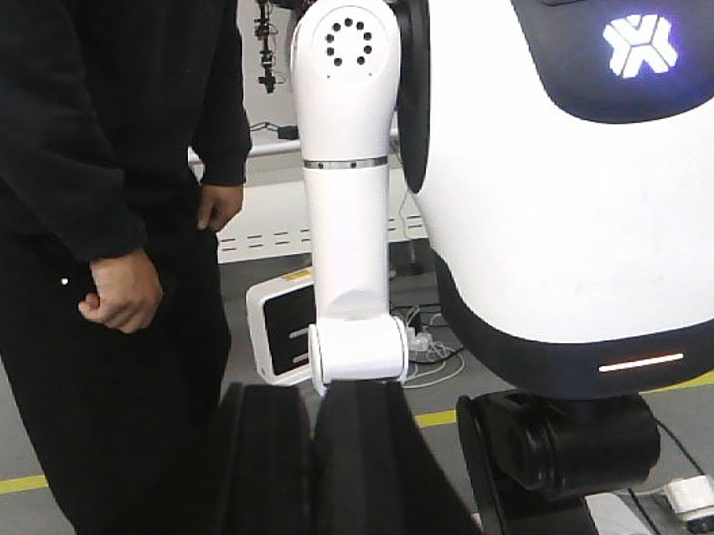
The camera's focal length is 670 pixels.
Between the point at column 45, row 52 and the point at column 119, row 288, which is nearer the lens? point at column 45, row 52
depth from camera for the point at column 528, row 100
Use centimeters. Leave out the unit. 53.3
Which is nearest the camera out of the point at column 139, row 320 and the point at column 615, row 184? point at column 615, row 184
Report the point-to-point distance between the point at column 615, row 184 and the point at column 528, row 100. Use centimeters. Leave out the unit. 9.9
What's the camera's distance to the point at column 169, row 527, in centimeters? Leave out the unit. 7.8
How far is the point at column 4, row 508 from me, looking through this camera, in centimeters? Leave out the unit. 171.9
